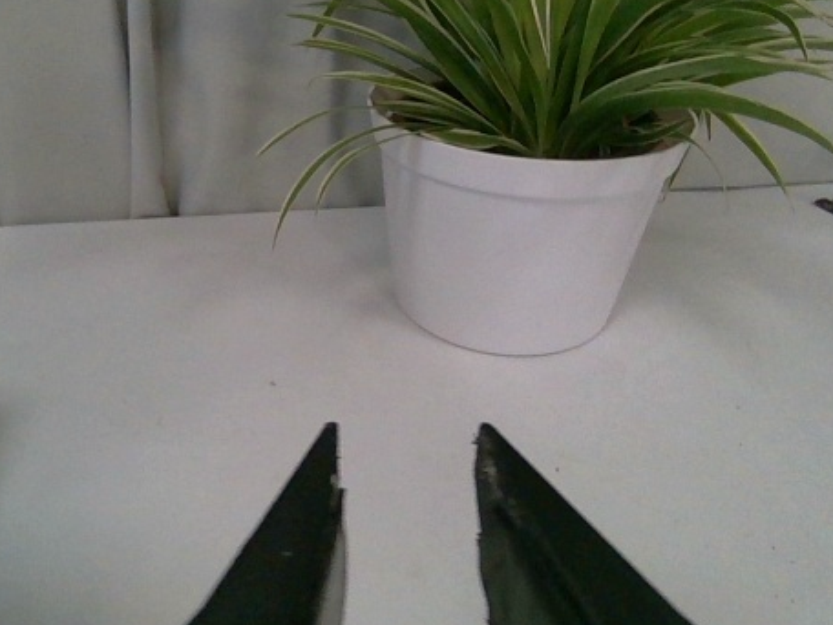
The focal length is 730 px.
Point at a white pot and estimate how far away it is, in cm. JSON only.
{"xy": [510, 247], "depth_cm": 38.2}
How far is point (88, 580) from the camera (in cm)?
29.8
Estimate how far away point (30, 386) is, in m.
0.408
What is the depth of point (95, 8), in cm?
47.6
